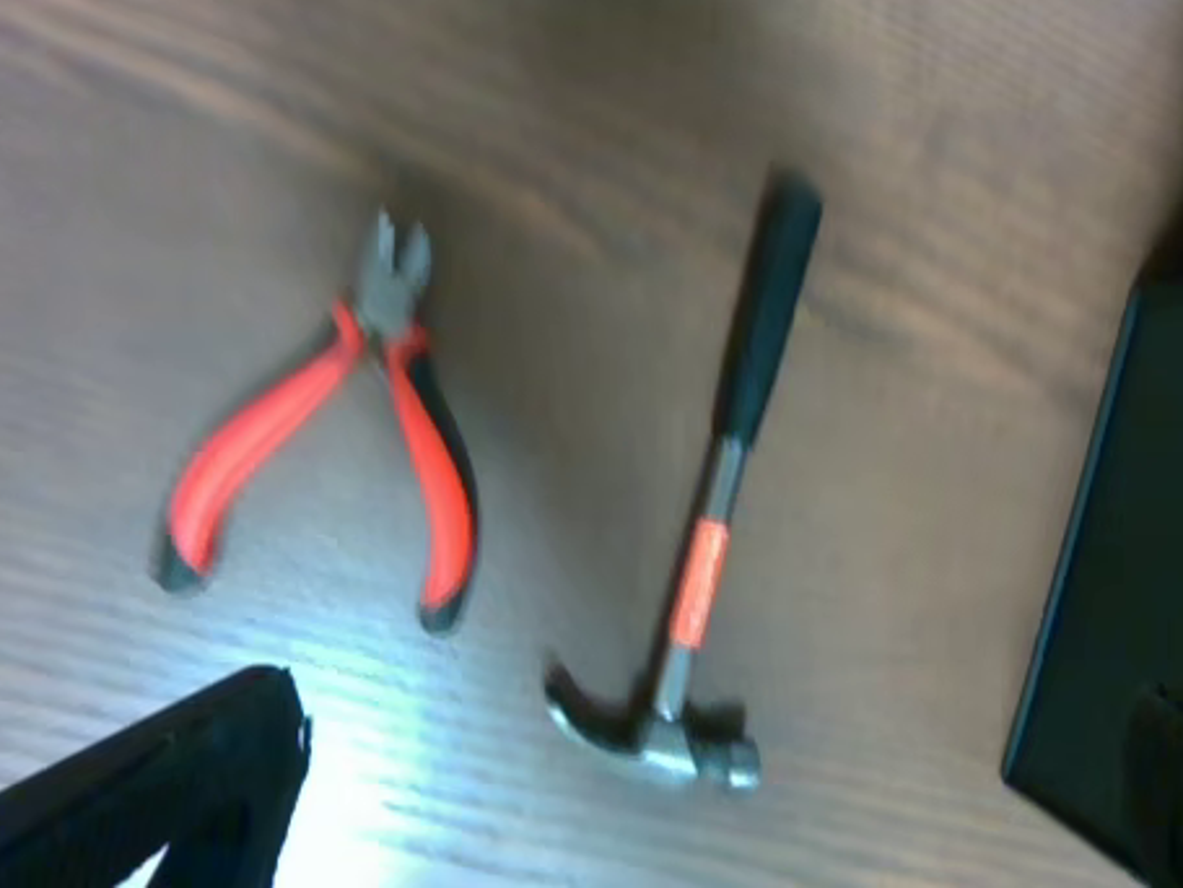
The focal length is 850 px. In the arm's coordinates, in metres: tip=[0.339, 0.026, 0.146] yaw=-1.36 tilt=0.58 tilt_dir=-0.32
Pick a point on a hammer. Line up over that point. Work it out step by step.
Hammer: pixel (673, 743)
Where the gripper would land: (544, 554)
Gap right in the image ~ 0.036 m
Gap up in the image ~ -0.054 m
Image right, in the arm's axes = (cos(yaw), sin(yaw)) = (cos(-1.36), sin(-1.36)) = (0.209, -0.978)
Image up, in the arm's axes = (-sin(yaw), cos(yaw)) = (0.978, 0.209)
Move = gap right * image right + gap up * image up = 0.036 * (0.209, -0.978) + (-0.054) * (0.978, 0.209) = (-0.045, -0.046) m
New position = tip + move = (0.339, 0.026) + (-0.045, -0.046) = (0.294, -0.020) m
Distance to move = sqrt((-0.045)**2 + (-0.046)**2) = 0.064 m
Already lined up (within 0.02 m)? 0.064 >= 0.02, so no
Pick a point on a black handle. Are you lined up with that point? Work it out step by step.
Black handle: pixel (789, 216)
Where the gripper would land: (544, 554)
Gap right in the image ~ 0.070 m
Gap up in the image ~ 0.102 m
Image right, in the arm's axes = (cos(yaw), sin(yaw)) = (cos(-1.36), sin(-1.36)) = (0.209, -0.978)
Image up, in the arm's axes = (-sin(yaw), cos(yaw)) = (0.978, 0.209)
Move = gap right * image right + gap up * image up = 0.070 * (0.209, -0.978) + 0.102 * (0.978, 0.209) = (0.114, -0.047) m
New position = tip + move = (0.339, 0.026) + (0.114, -0.047) = (0.453, -0.021) m
Distance to move = sqrt(0.114**2 + (-0.047)**2) = 0.123 m
Lined up (within 0.02 m)? 0.123 >= 0.02, so no
